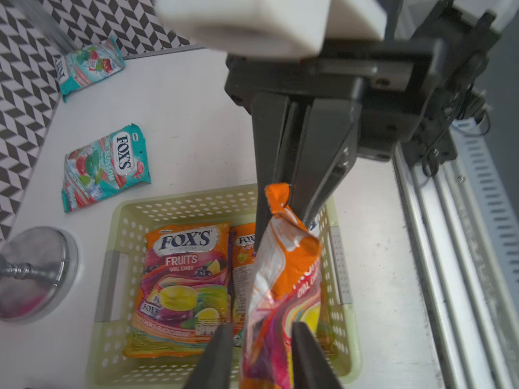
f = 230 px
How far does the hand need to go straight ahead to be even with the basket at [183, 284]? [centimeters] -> 16.3cm
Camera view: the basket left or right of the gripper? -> Left
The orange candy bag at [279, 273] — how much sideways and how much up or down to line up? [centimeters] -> Right by 1.3cm, up by 1.7cm
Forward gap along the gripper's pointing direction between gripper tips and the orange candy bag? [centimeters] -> 1.1cm
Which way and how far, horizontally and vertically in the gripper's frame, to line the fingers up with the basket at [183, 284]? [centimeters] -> Left by 8.7cm, down by 14.8cm
